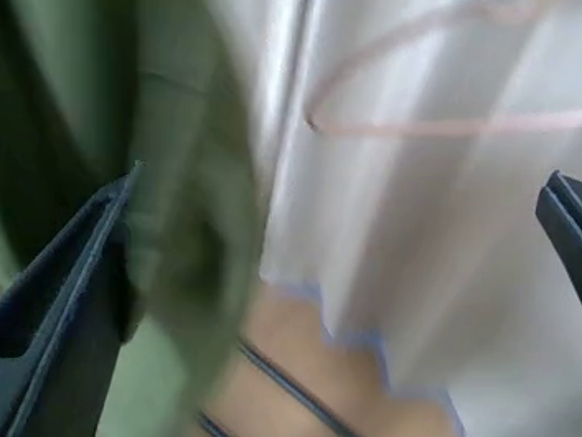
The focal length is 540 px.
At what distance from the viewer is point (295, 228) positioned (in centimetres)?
103.3

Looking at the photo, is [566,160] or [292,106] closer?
[566,160]

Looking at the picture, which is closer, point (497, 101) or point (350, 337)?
point (497, 101)

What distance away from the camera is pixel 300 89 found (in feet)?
2.666

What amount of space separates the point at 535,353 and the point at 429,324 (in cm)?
19.6

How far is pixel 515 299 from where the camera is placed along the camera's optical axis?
77.5 centimetres

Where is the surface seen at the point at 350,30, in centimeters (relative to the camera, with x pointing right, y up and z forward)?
(7.8, 23.9, 67.6)

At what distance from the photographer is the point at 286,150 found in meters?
0.924

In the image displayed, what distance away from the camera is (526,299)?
2.486ft

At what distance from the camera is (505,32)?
1.817 ft

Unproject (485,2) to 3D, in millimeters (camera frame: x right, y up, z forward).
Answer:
(208, 229, 554)

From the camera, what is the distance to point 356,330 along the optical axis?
111.8cm

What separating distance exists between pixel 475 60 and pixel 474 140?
0.341 ft

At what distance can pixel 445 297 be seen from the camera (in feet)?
2.922

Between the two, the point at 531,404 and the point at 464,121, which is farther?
the point at 531,404

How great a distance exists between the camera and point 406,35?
2.079ft

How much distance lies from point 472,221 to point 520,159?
0.133 m

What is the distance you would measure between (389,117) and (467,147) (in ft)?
0.382

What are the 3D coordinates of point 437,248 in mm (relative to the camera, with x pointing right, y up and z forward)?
(230, -47, 821)

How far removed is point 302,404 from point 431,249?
0.415 m

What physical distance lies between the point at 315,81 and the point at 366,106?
0.093m
